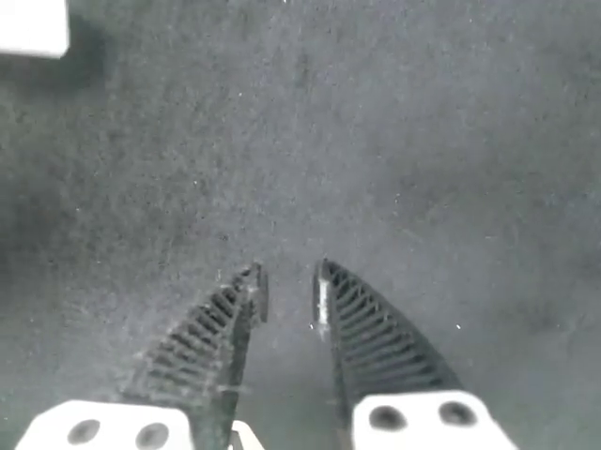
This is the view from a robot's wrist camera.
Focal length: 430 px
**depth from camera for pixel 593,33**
About 19.3 centimeters from the camera.

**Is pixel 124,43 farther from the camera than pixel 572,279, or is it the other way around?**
Pixel 572,279 lies farther out.

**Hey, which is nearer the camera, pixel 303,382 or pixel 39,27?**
Pixel 39,27, I think.

